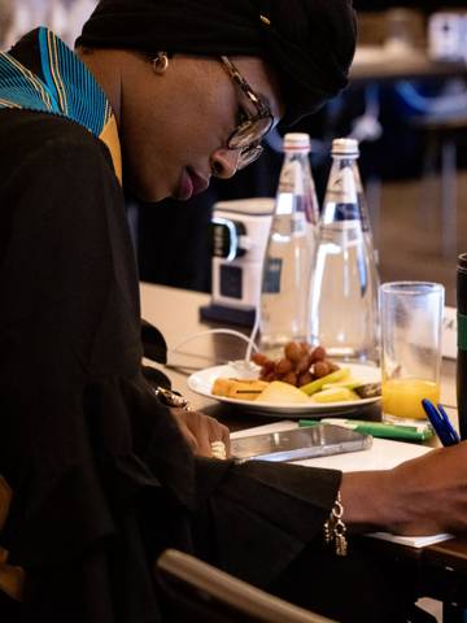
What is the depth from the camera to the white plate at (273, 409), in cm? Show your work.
Edges: (187, 379), (379, 379)
Physical span parallel to the image plane ≈ 20.0 cm
Apparent span = 379 − 187 = 192 px
Focal length ≈ 2290 px
Depth = focal length × physical span ÷ apparent span = 2290 × 20.0 ÷ 192 = 238.5 cm
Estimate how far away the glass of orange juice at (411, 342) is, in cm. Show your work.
Edges: (411, 281), (411, 420)
Physical span parallel to the image plane ≈ 14.7 cm
Apparent span = 420 − 281 = 139 px
Depth = focal length × physical span ÷ apparent span = 2290 × 14.7 ÷ 139 = 242.2 cm
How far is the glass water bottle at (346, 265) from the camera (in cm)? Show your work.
Edges: (344, 138), (342, 361)
Physical span parallel to the image plane ≈ 26.3 cm
Apparent span = √((344 − 342)² + (361 − 138)²) = 223 px
Depth = focal length × physical span ÷ apparent span = 2290 × 26.3 ÷ 223 = 270.1 cm
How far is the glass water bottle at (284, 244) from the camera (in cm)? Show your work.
Edges: (301, 133), (280, 351)
Physical span parallel to the image plane ≈ 26.2 cm
Apparent span = √((301 − 280)² + (351 − 133)²) = 219 px
Depth = focal length × physical span ÷ apparent span = 2290 × 26.2 ÷ 219 = 274.0 cm
